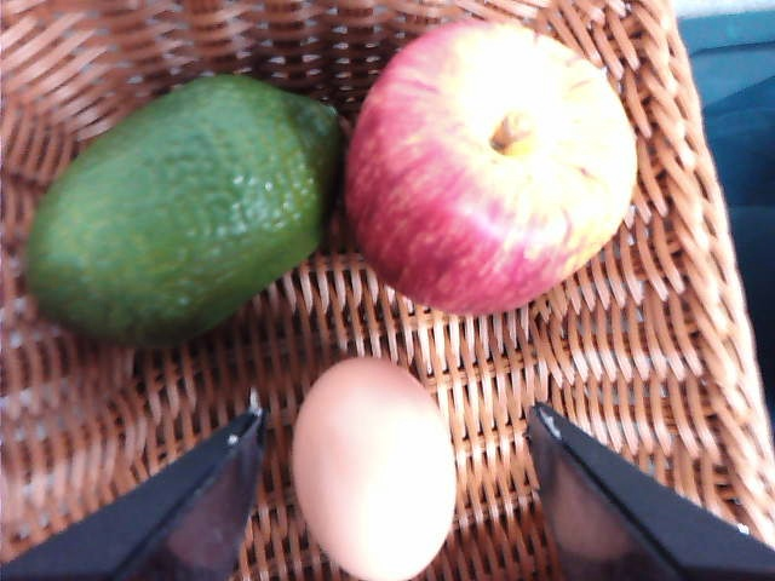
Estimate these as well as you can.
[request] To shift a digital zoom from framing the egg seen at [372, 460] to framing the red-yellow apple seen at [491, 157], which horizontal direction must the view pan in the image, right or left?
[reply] Right.
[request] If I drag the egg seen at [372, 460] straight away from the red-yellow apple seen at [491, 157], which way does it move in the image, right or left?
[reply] Left.
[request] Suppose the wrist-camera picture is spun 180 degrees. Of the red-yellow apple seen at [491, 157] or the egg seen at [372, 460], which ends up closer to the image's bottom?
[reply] The red-yellow apple.
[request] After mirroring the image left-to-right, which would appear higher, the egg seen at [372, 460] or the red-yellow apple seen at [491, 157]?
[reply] The red-yellow apple.
